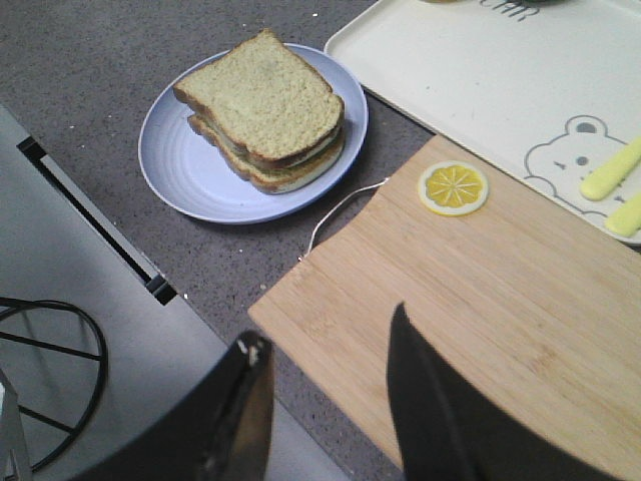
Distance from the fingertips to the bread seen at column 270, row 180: 0.34 meters.
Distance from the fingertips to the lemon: 0.33 meters.
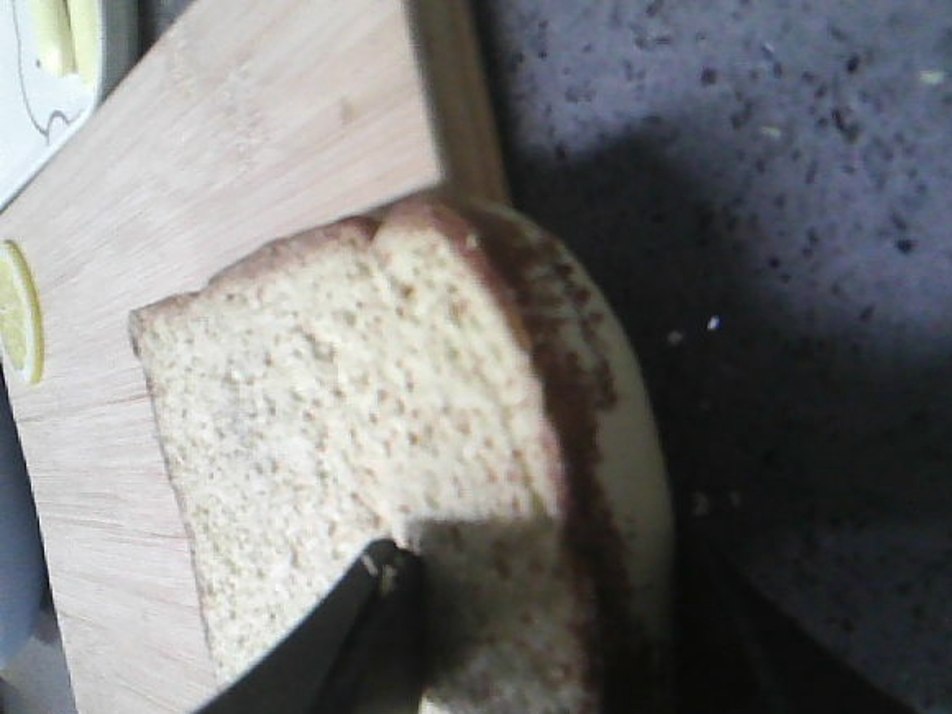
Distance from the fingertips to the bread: 0.04 meters.
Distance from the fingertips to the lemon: 0.28 meters.
